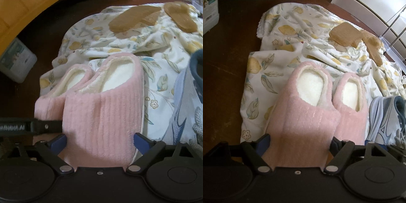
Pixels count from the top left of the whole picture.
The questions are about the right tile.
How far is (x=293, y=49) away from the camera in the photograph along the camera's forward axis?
0.740 ft

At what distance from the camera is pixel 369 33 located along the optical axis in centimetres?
43.8

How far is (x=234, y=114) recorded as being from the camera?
17.6 cm

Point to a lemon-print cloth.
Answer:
(270, 70)

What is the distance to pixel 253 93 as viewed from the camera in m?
0.180

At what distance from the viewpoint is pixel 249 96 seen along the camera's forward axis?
0.581 ft

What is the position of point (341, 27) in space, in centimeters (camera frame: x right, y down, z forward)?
(12.7, -25.0, 32.5)

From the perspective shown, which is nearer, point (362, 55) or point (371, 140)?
point (371, 140)

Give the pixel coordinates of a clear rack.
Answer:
[396,54]

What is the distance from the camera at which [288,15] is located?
306 millimetres

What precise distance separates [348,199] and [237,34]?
34.7 cm

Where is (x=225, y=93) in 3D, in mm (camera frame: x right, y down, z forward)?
(-146, -16, 181)

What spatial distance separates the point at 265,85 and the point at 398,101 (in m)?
0.323

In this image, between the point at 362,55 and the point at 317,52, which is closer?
the point at 317,52

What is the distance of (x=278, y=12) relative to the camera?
0.941 feet

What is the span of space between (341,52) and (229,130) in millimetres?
341

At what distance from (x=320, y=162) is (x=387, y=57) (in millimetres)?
636

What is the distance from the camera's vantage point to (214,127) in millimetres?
155

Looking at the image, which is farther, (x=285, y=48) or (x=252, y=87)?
(x=285, y=48)
